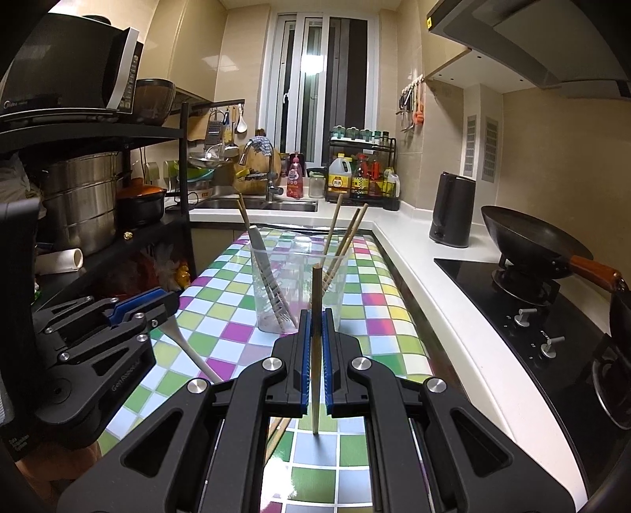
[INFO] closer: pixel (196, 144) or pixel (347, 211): Pixel (347, 211)
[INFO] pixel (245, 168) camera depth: 1.24 m
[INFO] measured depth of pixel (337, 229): 0.96 m
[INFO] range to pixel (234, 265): 0.63 m
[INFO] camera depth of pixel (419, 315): 0.51 m
